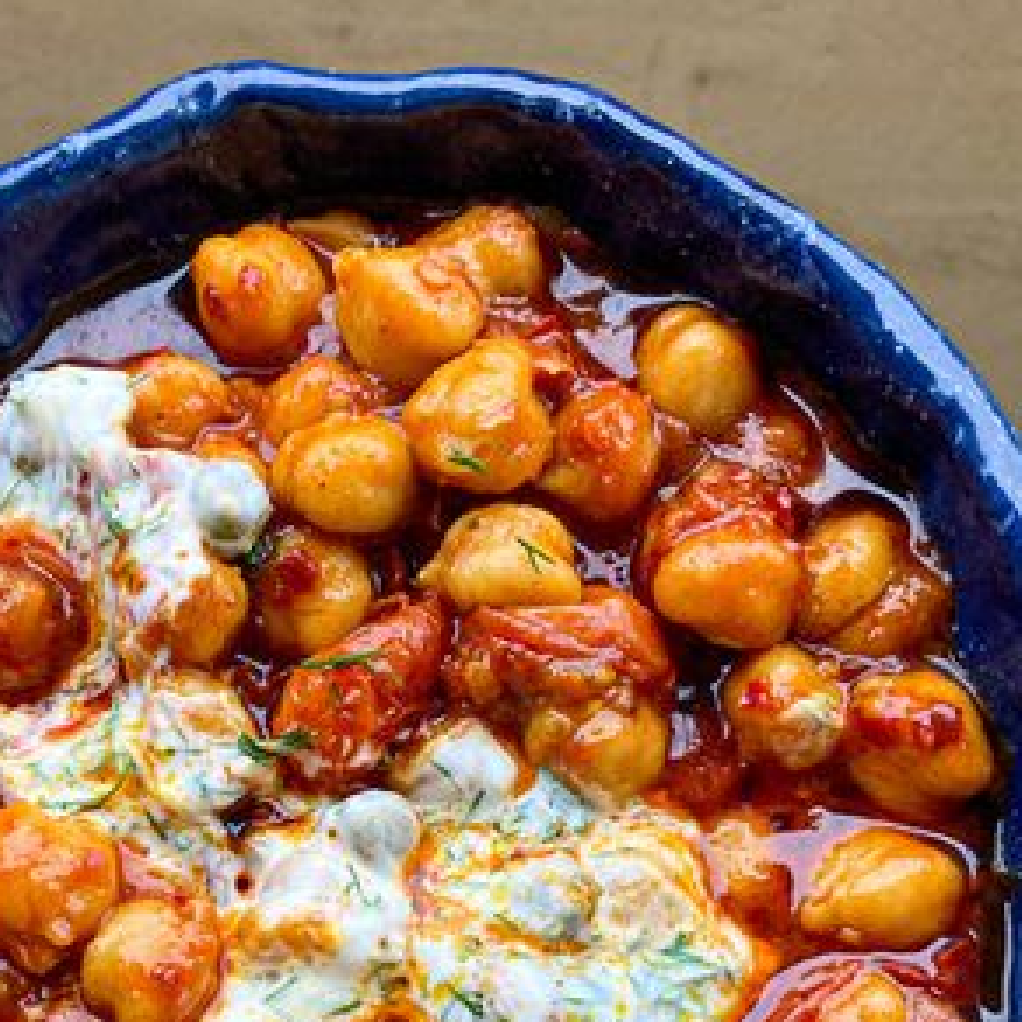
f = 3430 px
**wondering how long the cooked tomato piece at (561, 652) is
Round it.**
2 cm

